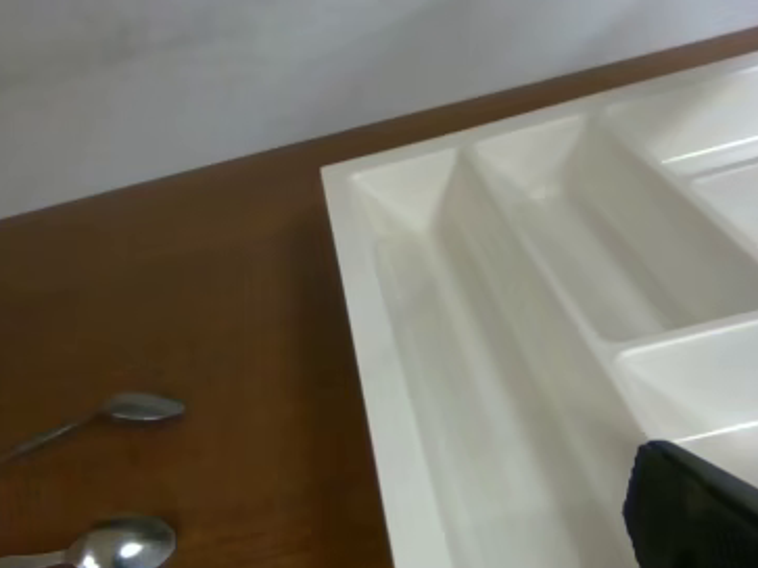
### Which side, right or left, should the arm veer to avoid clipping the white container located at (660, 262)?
Left.

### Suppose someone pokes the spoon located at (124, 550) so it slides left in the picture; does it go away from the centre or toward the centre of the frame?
Away from the centre.

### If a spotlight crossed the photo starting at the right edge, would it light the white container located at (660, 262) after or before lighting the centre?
Before.

